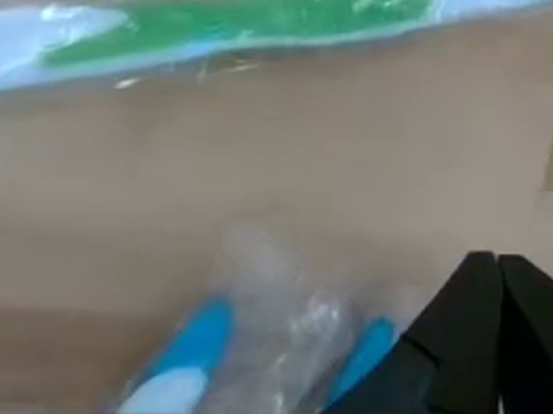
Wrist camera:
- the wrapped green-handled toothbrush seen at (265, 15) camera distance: 11.8 cm
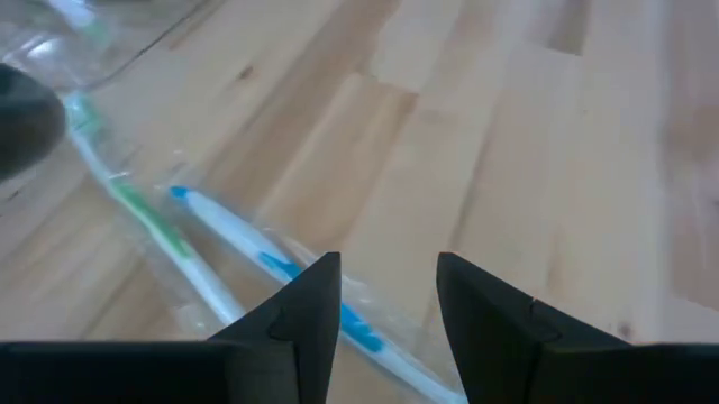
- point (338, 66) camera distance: 23.4 cm
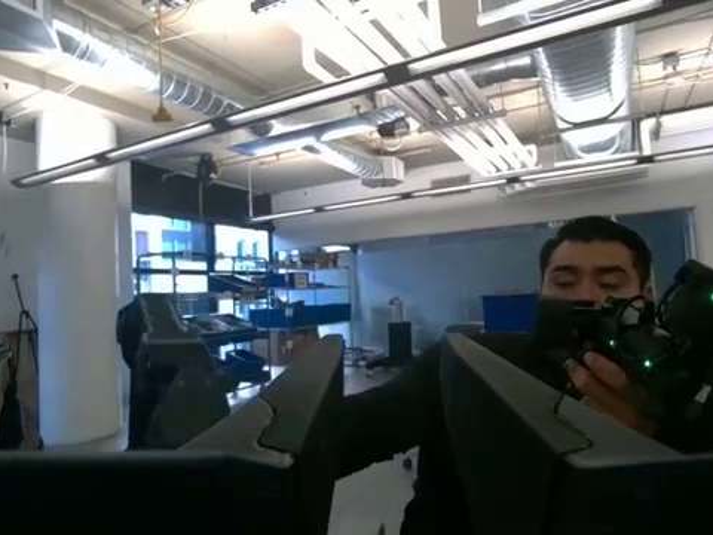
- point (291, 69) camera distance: 367.0 cm
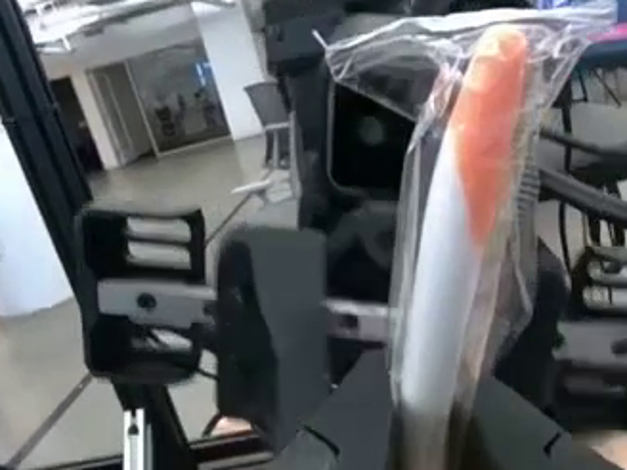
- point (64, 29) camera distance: 497.8 cm
